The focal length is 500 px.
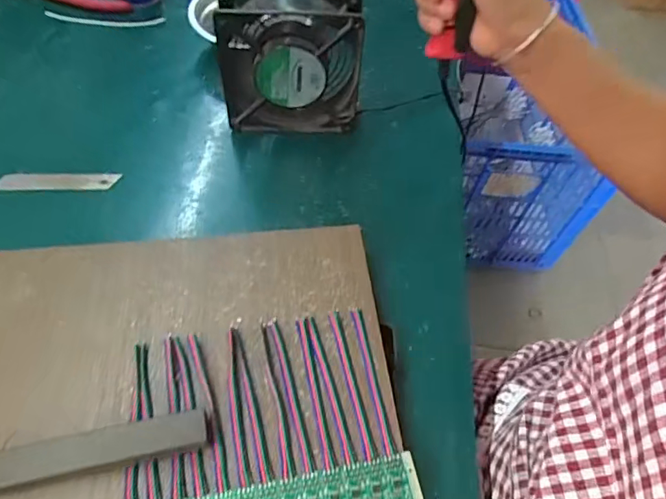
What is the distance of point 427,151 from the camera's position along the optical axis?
1.600 feet

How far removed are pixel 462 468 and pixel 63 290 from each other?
29.4 cm

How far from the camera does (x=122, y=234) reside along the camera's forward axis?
1.361ft

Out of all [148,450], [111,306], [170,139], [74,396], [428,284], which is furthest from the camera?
[170,139]

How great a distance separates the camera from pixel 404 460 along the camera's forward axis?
289 mm

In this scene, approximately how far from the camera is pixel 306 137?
0.487 m

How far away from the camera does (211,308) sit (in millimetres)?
339

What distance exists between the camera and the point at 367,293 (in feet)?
1.156

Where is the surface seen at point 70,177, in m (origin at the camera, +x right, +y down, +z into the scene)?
(-0.226, -0.061, 0.436)

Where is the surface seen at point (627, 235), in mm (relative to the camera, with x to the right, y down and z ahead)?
(808, -38, 1373)

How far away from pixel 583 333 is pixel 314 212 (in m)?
0.943

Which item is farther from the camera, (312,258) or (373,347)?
(312,258)

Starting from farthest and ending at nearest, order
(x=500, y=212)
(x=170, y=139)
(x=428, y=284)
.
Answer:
(x=500, y=212) > (x=170, y=139) > (x=428, y=284)

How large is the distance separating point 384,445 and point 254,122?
1.054ft

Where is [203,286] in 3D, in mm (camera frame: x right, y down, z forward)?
(-90, 25, 349)

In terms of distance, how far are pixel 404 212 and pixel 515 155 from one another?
0.592 metres

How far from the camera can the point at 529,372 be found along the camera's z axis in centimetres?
44.0

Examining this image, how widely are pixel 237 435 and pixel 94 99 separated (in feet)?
1.201

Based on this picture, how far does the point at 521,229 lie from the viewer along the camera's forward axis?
1.150 meters

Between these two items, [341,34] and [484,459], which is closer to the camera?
[484,459]

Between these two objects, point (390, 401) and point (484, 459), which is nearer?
point (390, 401)

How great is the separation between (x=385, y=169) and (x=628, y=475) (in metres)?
0.317

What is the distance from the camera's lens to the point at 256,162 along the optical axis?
0.479 meters
